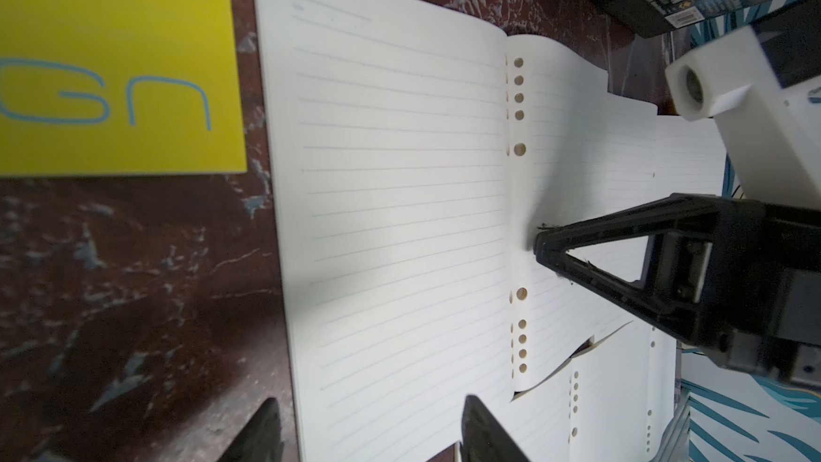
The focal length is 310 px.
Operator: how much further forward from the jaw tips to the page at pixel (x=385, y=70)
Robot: 90 mm
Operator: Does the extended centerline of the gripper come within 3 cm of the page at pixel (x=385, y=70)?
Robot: no
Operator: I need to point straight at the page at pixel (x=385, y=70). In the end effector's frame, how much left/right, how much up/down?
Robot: right by 7 mm and up by 84 mm
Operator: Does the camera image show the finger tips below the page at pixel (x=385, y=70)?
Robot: yes
